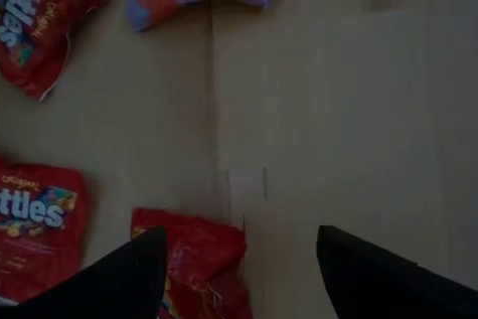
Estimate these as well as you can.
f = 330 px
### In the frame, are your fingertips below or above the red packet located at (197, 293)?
Above.

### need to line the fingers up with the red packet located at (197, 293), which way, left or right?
Left.

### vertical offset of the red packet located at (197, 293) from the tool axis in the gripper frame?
Down by 0.030 metres.

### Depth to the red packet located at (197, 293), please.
0.129 metres.

